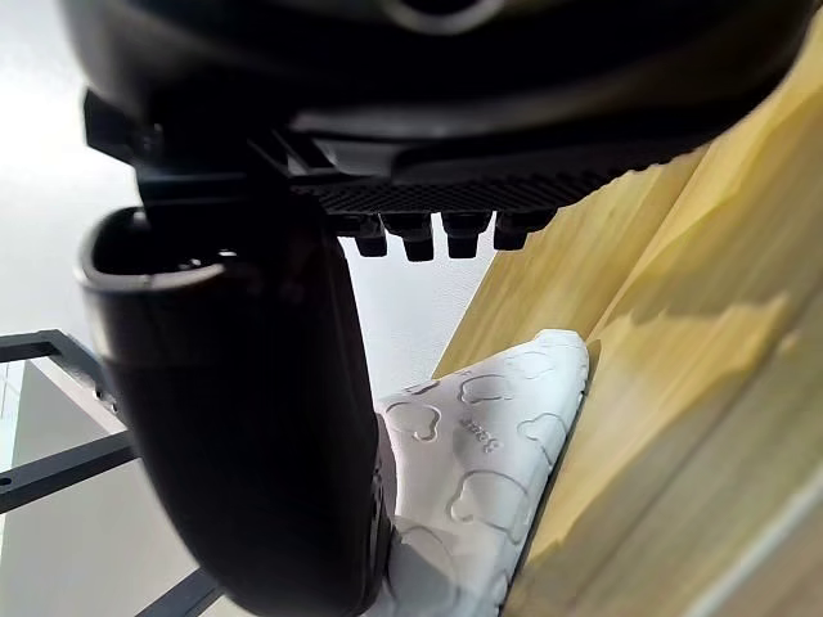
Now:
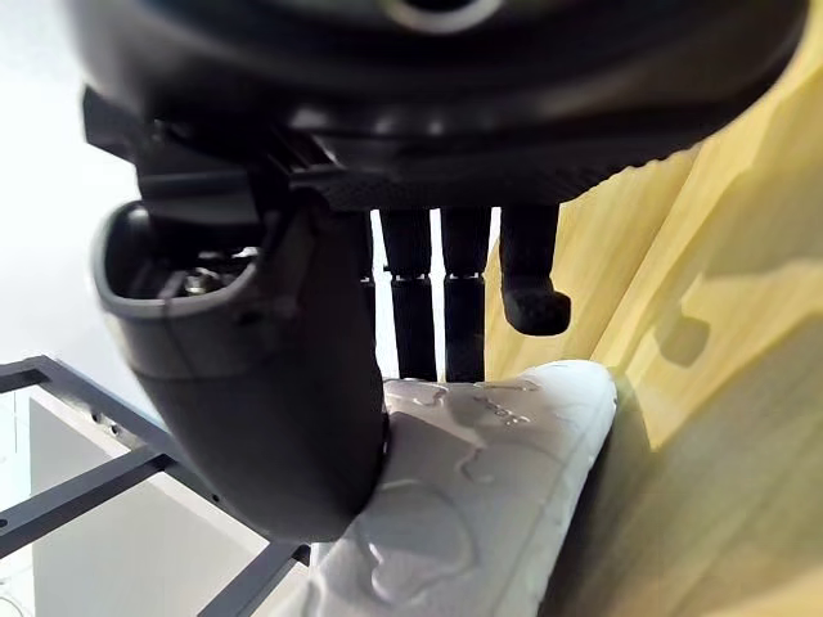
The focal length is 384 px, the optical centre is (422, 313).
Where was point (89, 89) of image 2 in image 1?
on the gripper
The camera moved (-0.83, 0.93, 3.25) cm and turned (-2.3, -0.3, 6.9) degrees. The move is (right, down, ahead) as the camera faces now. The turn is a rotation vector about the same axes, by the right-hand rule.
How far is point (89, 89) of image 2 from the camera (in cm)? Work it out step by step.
Same point in image 1: it moves with the camera, so can't triangulate
Depth by eye ~ 4.5 cm
